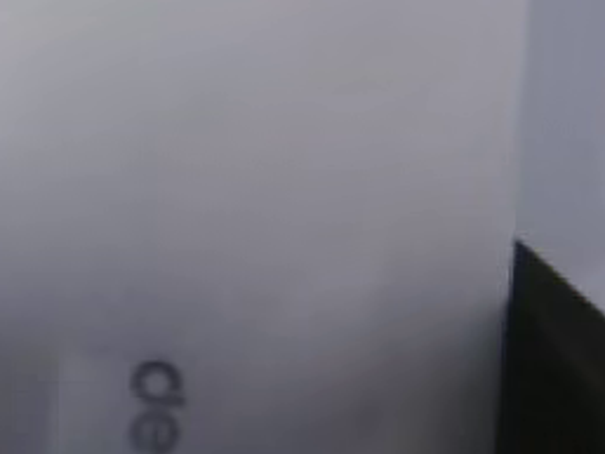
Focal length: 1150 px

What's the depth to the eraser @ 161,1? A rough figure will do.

Somewhere near 4 inches.

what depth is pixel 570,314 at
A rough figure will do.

The camera is 4 inches from pixel 570,314.

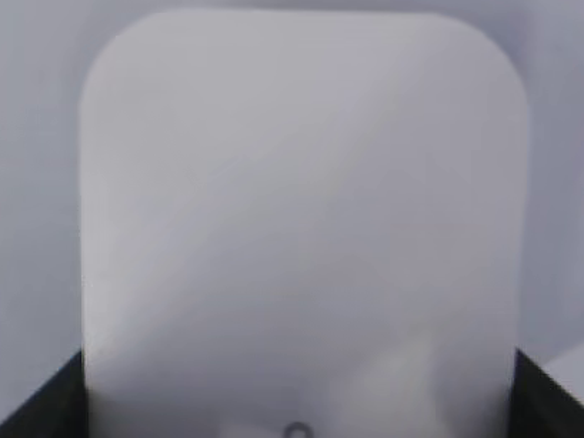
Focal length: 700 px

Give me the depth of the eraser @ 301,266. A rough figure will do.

That's 4 inches.

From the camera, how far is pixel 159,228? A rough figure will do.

Estimated at 4 inches.

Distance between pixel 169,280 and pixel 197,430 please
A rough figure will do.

The distance is about 1 inch.

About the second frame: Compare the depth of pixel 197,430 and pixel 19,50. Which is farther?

Pixel 19,50 is further.

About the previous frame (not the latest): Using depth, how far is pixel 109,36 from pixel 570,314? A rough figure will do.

Close to 2 inches.

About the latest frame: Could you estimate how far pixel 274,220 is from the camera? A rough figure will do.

Estimated at 4 inches.

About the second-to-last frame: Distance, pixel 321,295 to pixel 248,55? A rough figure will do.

Best guess: 1 inch.

